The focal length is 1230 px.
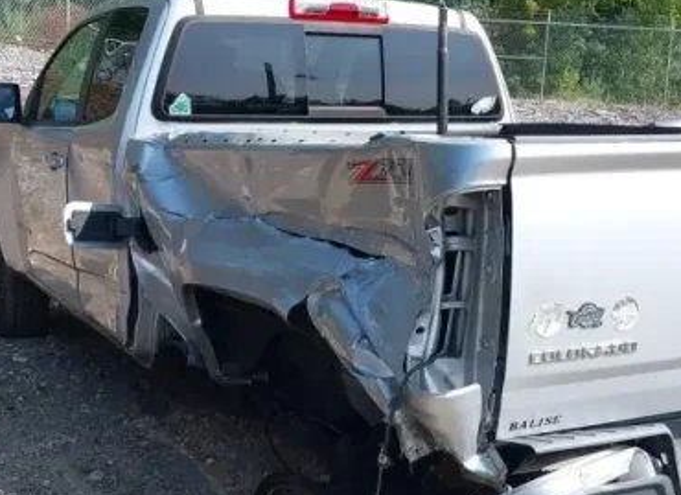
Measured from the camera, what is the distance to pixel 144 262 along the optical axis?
189 inches

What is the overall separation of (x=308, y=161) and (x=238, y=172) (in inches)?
21.5

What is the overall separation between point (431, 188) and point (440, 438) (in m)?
0.65

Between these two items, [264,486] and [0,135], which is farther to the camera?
[0,135]

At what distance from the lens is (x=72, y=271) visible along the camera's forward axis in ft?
18.8

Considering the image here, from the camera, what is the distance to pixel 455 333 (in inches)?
125

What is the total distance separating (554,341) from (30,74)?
12238 mm

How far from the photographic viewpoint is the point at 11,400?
618cm

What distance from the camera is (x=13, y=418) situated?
5903mm

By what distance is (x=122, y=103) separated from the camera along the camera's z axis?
5.24 meters

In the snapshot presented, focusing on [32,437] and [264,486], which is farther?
[32,437]

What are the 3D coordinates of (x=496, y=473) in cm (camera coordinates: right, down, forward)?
(41, 60, 320)

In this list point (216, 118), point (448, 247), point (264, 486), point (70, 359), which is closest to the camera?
point (448, 247)

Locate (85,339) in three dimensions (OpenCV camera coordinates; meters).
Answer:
(-1.50, 0.54, 7.29)

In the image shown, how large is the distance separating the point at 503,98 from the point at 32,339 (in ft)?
10.4

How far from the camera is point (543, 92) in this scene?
2574cm

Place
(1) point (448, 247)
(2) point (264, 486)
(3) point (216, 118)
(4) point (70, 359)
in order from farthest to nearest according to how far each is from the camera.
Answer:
(4) point (70, 359)
(3) point (216, 118)
(2) point (264, 486)
(1) point (448, 247)

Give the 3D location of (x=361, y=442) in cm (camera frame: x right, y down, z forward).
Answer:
(7, 64, 399)

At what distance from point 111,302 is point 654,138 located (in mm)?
2681

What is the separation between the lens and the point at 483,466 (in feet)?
10.5

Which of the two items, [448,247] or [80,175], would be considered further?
[80,175]

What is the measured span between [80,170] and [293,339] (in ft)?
5.91

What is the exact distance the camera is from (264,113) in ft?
17.7
